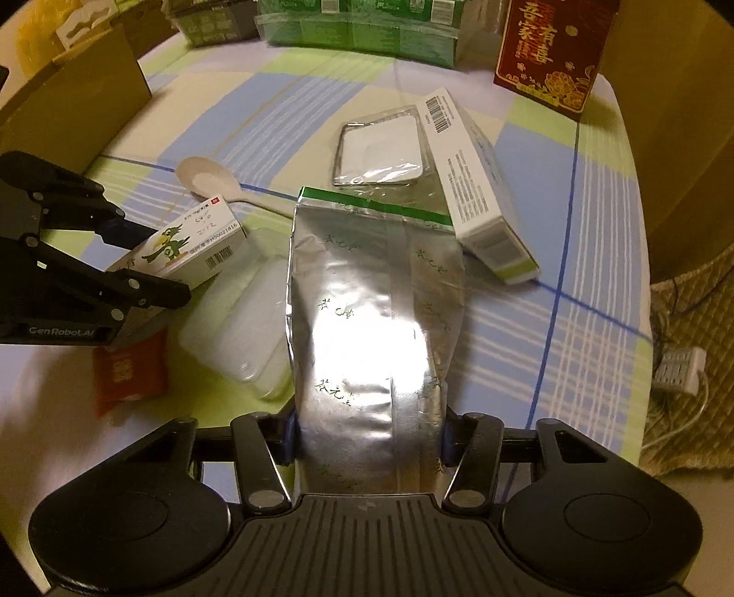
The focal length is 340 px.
Compute the depth of the silver foil pouch at 371,312 in camera coordinates. Round it. Answer: The depth is 0.12 m.
Let me check the distance from the spot at 286,91 to the silver foil pouch at 371,312. Round it. Answer: Straight line: 0.31 m.
Quick one: how much further out is the spot at 286,91 than the spot at 156,340? Round it. Answer: 0.12 m more distance.
So how far away from us is the spot at 309,123 in this picture? Round it. Answer: Somewhere near 0.27 m.
Between the spot at 354,381 and the spot at 309,123, how far is it? Round it. Answer: The distance is about 0.26 m.
From this vantage point, how far off is the spot at 354,381? Round it. Answer: Roughly 0.11 m from the viewpoint.
